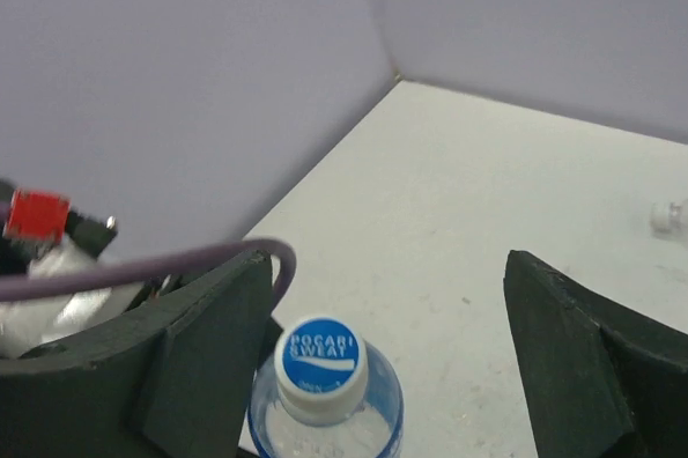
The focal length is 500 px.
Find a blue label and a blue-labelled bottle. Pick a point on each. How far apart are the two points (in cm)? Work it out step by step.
Blue label: at (323, 344), depth ≈ 16.7 cm
Blue-labelled bottle: at (326, 397), depth ≈ 16.3 cm
Difference in the image plane ≈ 1.6 cm
Depth difference = 16.7 - 16.3 = 0.4 cm
Total distance = √(difference in the image plane² + depth difference²) = √(1.6² + 0.4²) = 1.6 cm
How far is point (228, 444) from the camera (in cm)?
11.2
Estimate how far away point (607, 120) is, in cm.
75.9
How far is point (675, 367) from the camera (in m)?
0.061
